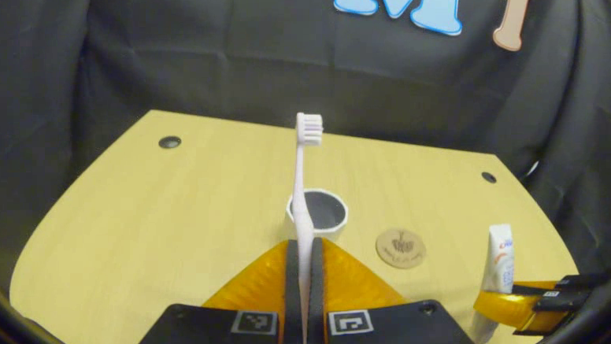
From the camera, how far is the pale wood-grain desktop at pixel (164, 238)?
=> 33.3 cm.
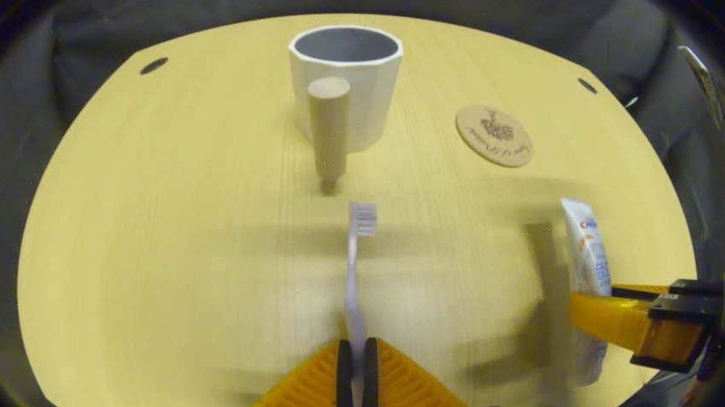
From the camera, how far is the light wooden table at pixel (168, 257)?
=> 18.7 cm.
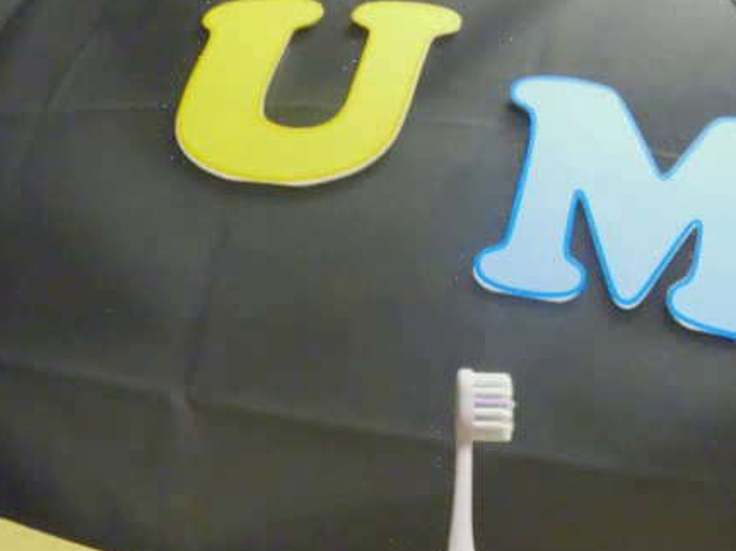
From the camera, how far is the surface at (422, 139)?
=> 59.9 cm.
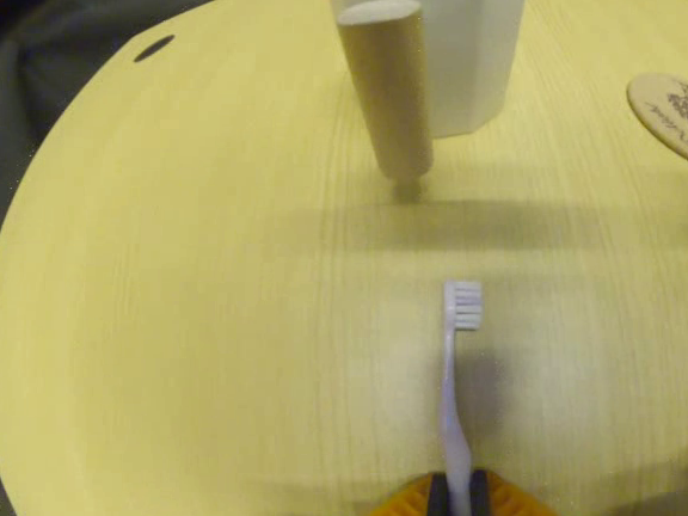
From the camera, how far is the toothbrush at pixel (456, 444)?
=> 12.8 cm.
